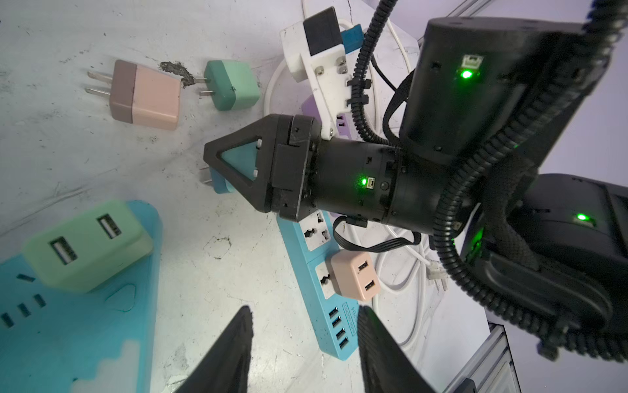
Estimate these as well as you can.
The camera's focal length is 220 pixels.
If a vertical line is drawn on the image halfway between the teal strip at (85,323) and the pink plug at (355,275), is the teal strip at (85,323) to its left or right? left
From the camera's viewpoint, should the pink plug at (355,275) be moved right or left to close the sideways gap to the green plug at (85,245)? left
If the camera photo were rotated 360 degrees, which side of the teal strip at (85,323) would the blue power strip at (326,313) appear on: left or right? right
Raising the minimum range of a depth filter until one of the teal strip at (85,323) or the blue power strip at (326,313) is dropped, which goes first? the teal strip
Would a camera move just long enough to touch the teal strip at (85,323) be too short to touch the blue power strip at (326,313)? yes
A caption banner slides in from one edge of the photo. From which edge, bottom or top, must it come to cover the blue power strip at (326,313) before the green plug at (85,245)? bottom
